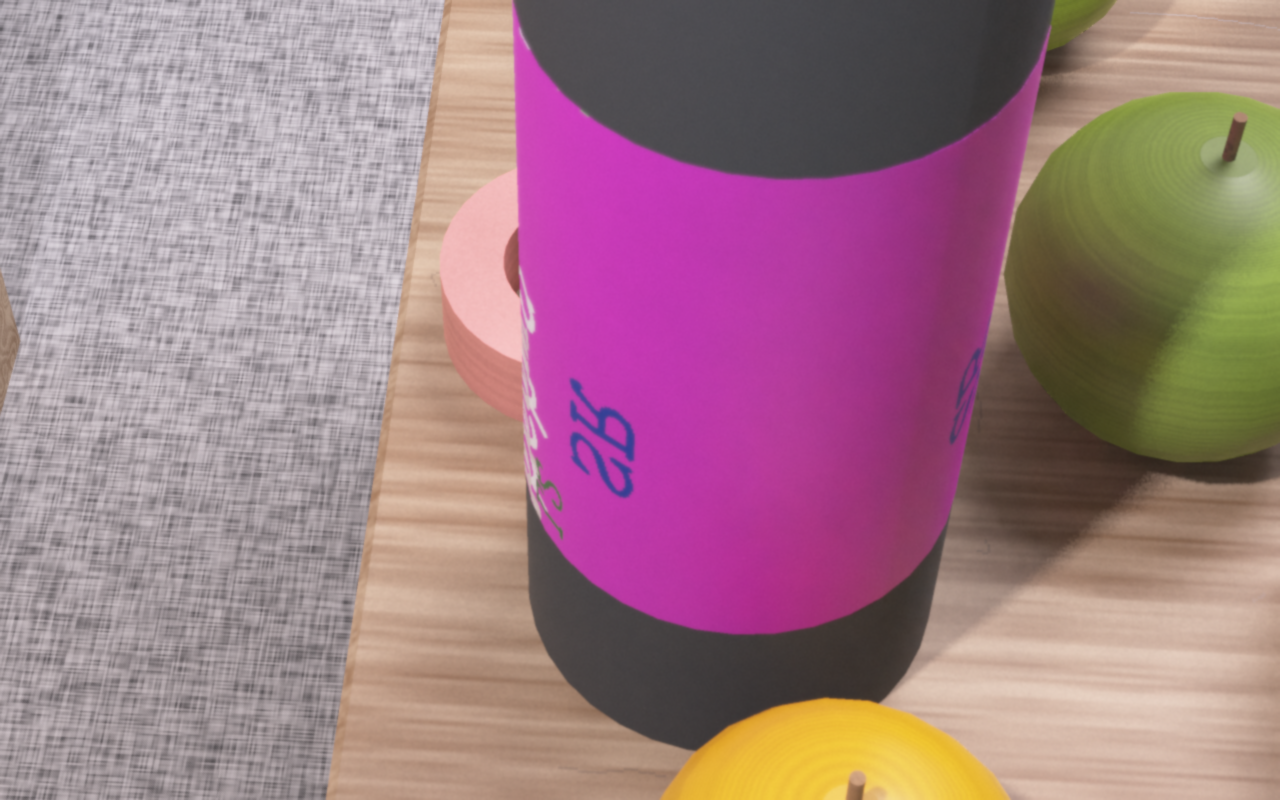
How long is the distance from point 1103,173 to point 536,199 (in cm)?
13.5

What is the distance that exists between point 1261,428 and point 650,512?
0.129 meters

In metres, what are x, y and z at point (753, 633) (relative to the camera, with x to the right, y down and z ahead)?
(0.019, 0.039, 0.414)

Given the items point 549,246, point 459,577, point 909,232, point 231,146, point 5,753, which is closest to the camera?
point 909,232

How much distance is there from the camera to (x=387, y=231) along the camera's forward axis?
1401mm

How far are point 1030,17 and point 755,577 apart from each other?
0.371 feet

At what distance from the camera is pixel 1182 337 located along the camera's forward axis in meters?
0.442

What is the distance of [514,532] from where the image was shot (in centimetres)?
47.4

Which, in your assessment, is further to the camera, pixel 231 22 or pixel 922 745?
pixel 231 22

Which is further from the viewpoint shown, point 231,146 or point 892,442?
point 231,146

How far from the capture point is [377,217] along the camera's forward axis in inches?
55.42

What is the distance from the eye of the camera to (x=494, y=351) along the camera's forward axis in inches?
18.81

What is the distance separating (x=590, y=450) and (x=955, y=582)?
10.6 centimetres

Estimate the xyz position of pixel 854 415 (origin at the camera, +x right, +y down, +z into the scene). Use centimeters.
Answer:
(3.2, 0.2, 37.1)

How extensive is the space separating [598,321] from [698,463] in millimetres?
29

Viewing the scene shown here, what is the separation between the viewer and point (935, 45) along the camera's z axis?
0.313m

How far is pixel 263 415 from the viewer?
131.9 centimetres

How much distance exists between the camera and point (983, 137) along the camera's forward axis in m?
0.336

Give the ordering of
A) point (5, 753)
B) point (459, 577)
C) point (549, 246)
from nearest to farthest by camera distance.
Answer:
point (549, 246)
point (459, 577)
point (5, 753)

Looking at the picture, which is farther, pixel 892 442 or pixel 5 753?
pixel 5 753

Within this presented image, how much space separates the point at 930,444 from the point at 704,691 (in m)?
0.067

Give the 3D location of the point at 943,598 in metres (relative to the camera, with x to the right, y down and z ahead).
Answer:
(0.057, 0.037, 0.467)

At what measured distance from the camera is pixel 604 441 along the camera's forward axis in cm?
38.6
